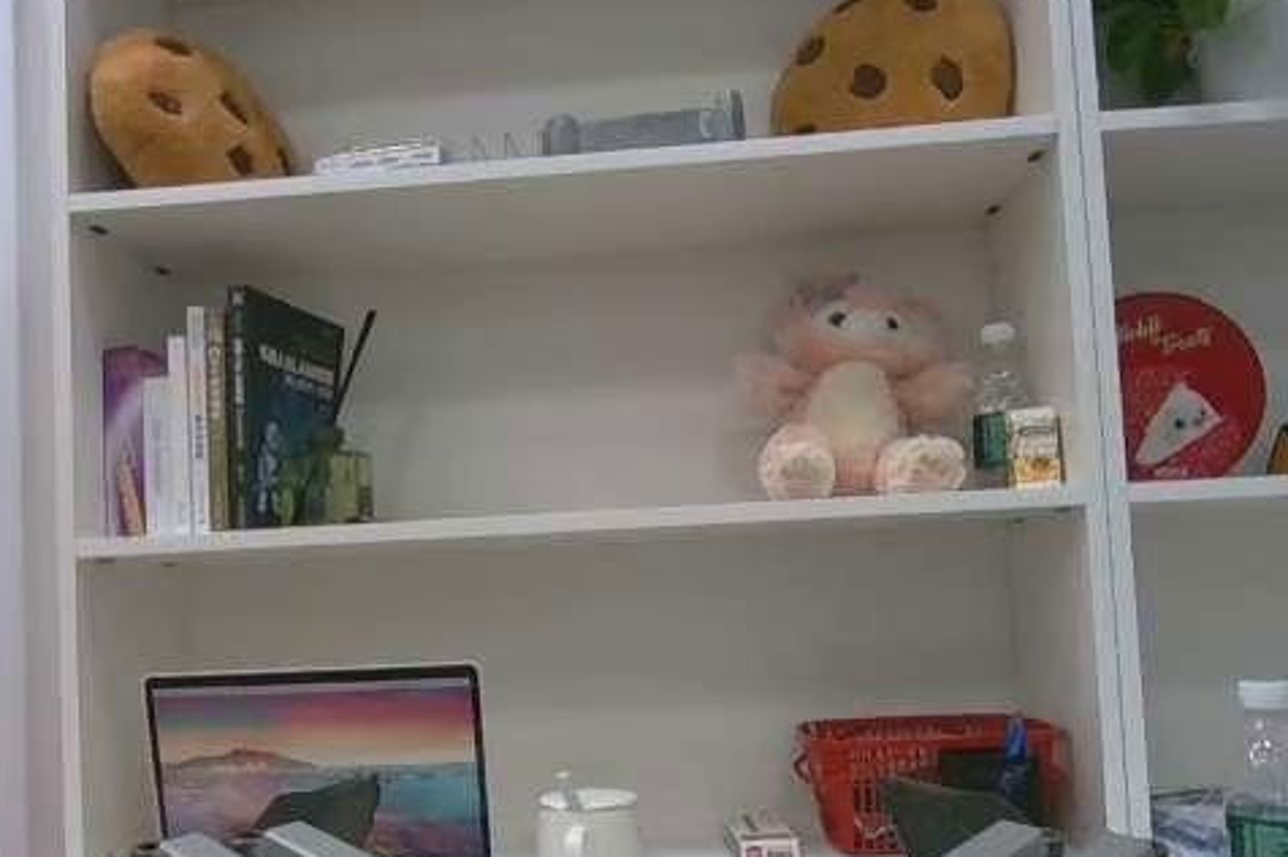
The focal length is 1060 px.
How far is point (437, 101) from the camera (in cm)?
127.7
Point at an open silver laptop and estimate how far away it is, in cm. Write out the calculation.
Position in the image: (318, 758)
Opposite edges: (153, 785), (483, 773)
Size in pixels = √((483 − 153)² + (785 − 773)²) = 330 px
Actual size ≈ 29.9 cm
Depth = focal length × actual size / size in pixels = 1060 × 29.9 / 330 = 96.0 cm
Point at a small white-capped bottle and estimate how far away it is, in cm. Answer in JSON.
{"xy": [1273, 820], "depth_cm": 74.4}
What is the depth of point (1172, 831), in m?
0.956
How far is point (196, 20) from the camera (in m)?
1.300
